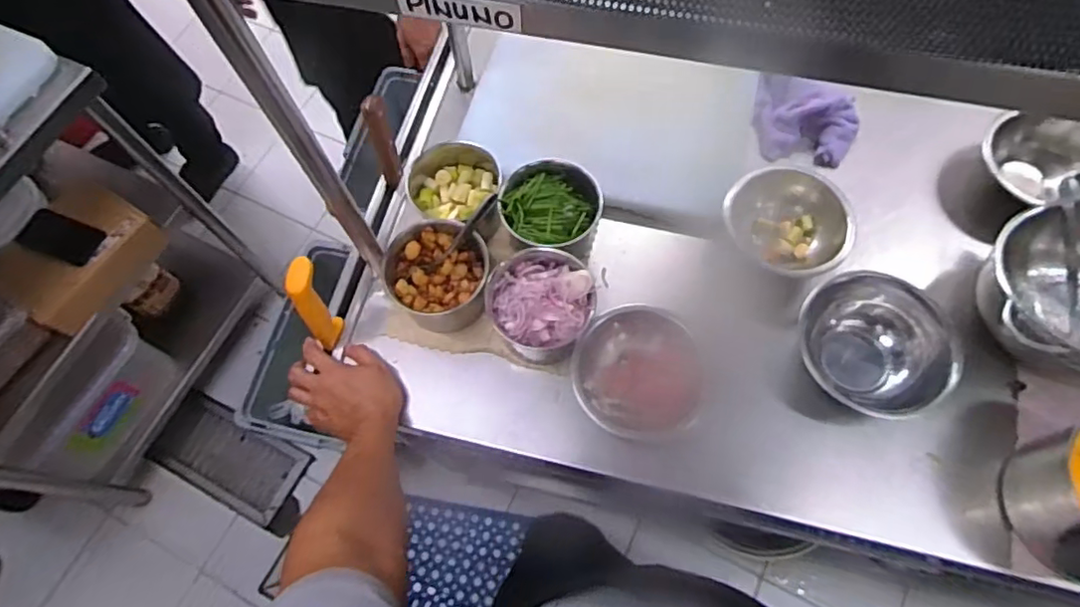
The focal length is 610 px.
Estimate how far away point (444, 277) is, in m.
0.709
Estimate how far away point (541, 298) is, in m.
0.683
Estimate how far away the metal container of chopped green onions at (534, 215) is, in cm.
78.2
